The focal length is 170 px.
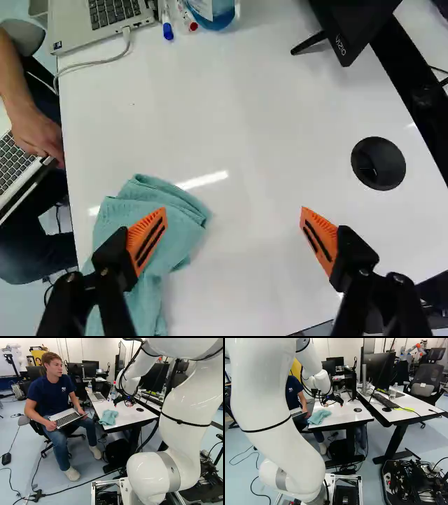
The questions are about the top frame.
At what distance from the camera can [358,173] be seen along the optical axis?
26.3cm

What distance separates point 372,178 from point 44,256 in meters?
0.85

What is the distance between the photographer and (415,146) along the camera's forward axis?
268 mm

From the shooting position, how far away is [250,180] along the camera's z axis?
0.875ft

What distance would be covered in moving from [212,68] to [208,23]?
88 millimetres

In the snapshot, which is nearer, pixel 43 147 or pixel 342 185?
pixel 342 185

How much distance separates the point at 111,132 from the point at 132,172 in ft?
0.28

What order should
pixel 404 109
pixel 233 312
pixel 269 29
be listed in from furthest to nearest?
pixel 269 29
pixel 404 109
pixel 233 312

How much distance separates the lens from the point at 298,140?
0.28 meters

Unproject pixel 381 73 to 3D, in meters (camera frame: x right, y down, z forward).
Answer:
(0.273, -0.182, 0.296)

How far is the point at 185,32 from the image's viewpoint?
1.066ft

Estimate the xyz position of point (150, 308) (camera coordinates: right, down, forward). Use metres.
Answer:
(-0.100, 0.169, 0.208)

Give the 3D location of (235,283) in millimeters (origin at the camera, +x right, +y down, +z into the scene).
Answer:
(7, 155, 237)

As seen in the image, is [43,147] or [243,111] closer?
[243,111]

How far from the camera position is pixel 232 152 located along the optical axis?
277mm

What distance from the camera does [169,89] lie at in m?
0.30

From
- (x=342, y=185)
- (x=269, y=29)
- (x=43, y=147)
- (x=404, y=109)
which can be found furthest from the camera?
(x=43, y=147)

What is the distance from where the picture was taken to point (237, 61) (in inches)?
12.19

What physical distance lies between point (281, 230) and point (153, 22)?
45.2 cm

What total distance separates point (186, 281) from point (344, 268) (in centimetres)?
21.4

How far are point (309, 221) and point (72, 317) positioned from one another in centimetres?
17.8

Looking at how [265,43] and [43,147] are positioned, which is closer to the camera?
[265,43]

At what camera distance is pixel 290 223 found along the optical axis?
25.2 centimetres
